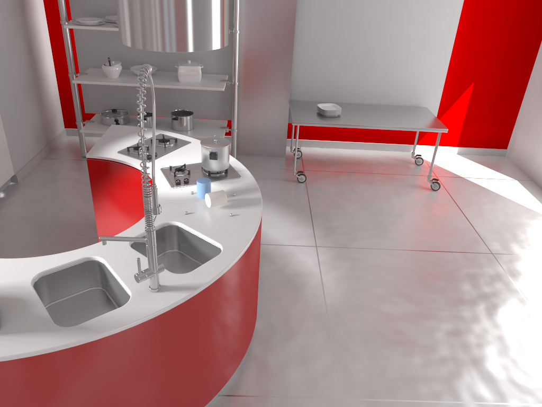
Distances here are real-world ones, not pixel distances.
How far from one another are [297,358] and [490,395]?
3.70 feet

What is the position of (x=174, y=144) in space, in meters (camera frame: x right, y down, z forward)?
(-0.70, -0.43, 3.41)

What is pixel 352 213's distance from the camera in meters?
4.46

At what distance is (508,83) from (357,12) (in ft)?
6.85

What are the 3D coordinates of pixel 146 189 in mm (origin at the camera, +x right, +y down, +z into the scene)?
(-469, -53, 1775)

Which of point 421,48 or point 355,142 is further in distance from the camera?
point 355,142

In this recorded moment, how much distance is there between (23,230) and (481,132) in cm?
514

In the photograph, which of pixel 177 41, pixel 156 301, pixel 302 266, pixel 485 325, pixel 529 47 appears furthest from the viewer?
pixel 529 47

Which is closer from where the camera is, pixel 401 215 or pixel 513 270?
pixel 513 270

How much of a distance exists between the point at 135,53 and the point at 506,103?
4.32 meters

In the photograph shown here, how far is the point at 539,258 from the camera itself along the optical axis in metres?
3.95

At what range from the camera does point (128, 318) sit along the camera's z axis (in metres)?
1.85

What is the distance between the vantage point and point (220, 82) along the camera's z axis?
480 centimetres

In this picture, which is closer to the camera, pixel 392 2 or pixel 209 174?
pixel 209 174

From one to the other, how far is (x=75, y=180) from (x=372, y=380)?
11.4ft

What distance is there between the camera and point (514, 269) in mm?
3799

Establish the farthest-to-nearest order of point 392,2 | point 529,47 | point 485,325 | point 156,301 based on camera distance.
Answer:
point 529,47 → point 392,2 → point 485,325 → point 156,301

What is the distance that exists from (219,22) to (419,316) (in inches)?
91.0

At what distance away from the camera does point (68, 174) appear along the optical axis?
4852mm

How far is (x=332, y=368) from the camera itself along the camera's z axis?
9.21ft

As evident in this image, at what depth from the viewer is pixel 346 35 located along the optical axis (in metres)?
4.93

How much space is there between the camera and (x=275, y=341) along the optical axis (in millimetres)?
2977

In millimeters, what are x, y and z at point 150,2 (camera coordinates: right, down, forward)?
(-626, -1042, 2441)
